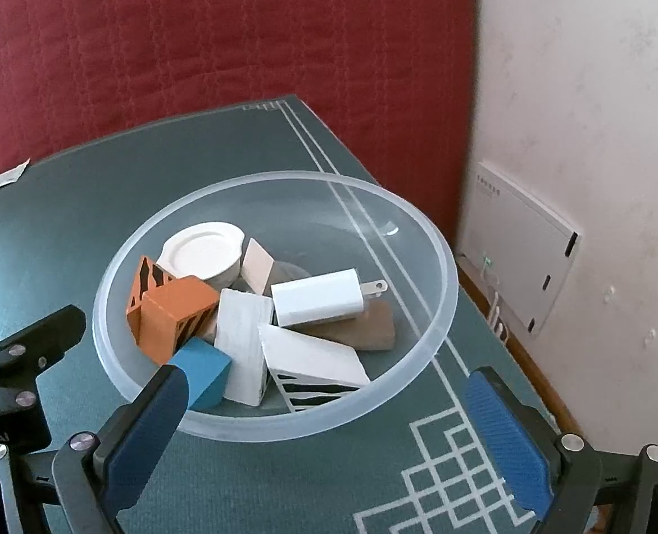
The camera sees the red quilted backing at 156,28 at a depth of 41.9 centimetres.
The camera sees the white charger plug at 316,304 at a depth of 14.1 centimetres.
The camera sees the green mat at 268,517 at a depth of 10.4 centimetres.
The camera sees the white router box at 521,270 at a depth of 74.6 centimetres.
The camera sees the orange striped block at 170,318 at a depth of 14.5 centimetres.
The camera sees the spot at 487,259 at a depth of 86.1 centimetres.
